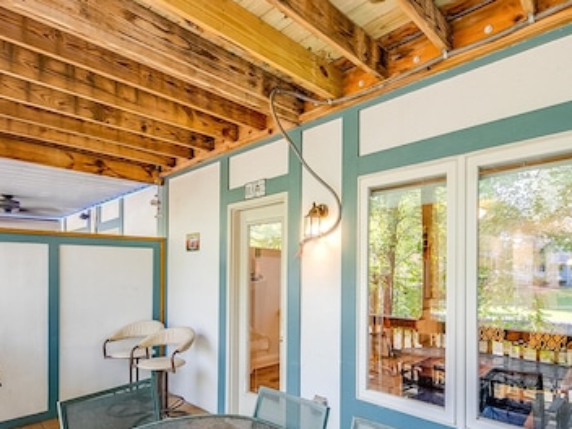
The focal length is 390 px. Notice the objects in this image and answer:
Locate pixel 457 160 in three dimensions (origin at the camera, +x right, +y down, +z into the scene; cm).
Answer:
(101, -30, 223)

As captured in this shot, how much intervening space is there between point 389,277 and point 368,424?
3.79 feet

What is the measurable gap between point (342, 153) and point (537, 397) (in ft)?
6.53

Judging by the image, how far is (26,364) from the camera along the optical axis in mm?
3825

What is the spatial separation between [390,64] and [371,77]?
158 millimetres

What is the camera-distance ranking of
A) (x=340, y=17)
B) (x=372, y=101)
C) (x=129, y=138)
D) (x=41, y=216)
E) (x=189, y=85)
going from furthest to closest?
(x=41, y=216), (x=129, y=138), (x=189, y=85), (x=372, y=101), (x=340, y=17)

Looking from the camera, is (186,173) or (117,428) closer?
(117,428)

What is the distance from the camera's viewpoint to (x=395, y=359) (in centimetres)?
244

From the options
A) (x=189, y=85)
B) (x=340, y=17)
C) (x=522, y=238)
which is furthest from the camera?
(x=189, y=85)

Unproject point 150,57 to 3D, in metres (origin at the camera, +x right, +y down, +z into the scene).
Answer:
(-0.76, -0.88, 2.46)

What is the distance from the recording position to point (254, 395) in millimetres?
3633

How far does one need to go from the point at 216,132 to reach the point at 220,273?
4.44ft

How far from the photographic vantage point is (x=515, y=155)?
2001mm

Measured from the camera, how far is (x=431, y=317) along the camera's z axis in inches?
91.7

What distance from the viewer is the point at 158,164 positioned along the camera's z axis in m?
4.96

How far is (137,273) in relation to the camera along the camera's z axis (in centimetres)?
459

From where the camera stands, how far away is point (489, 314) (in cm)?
202

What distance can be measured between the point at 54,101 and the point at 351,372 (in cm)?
301

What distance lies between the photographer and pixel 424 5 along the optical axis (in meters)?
2.09

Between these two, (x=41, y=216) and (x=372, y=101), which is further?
(x=41, y=216)

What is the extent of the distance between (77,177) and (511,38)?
15.5 feet

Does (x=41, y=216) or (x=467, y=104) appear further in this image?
(x=41, y=216)

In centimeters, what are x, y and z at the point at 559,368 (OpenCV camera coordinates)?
(143, 80, 180)
